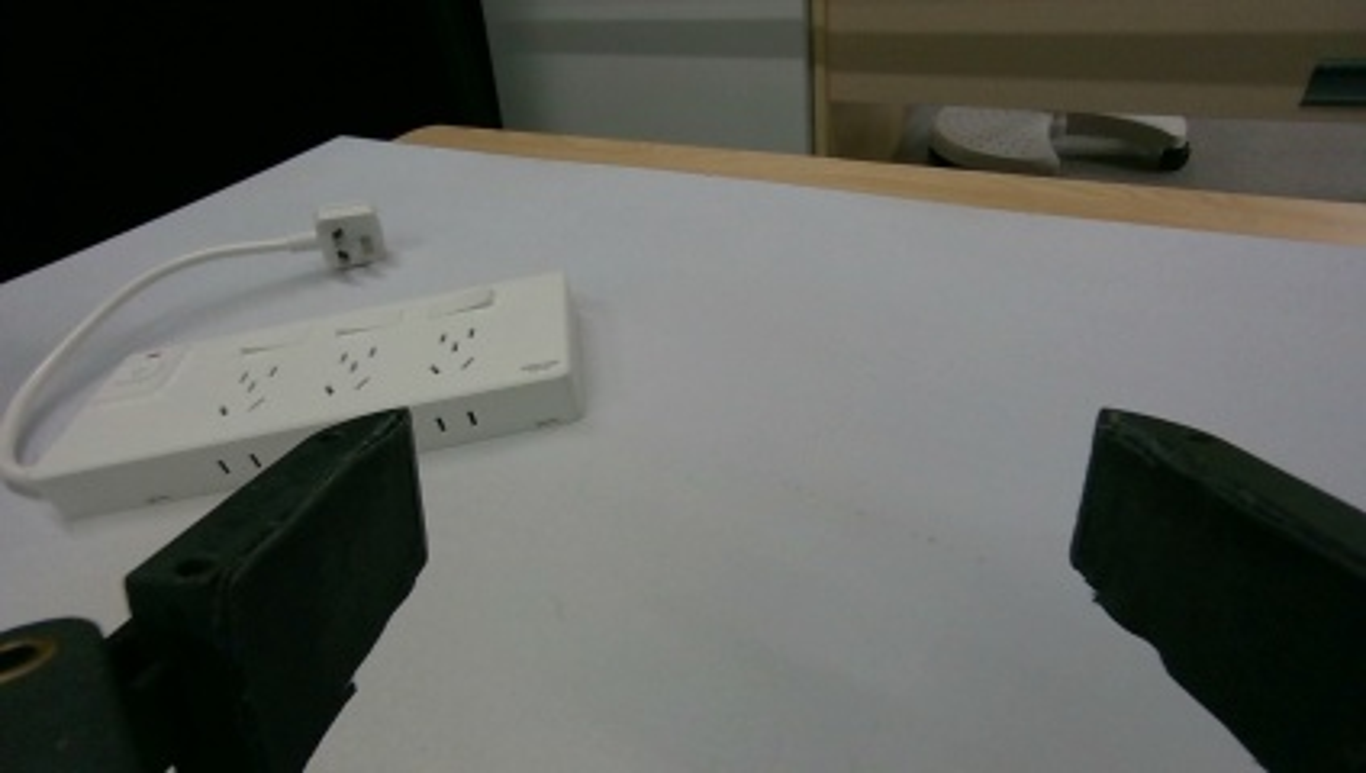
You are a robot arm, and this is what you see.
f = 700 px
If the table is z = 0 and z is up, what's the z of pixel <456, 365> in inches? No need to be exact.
It's 1 inch up.
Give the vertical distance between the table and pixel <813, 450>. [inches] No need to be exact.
It's 0 inches up.
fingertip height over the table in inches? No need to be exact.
The drop is 4 inches.
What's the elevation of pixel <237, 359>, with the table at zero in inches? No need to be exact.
Its height is 1 inch.
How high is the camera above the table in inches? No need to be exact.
It's 7 inches up.
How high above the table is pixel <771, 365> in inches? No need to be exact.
Its height is 0 inches.
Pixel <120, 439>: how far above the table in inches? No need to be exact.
It's 1 inch up.
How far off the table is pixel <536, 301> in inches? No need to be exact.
Its height is 1 inch.
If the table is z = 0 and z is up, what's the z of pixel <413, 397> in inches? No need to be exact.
Its height is 1 inch.
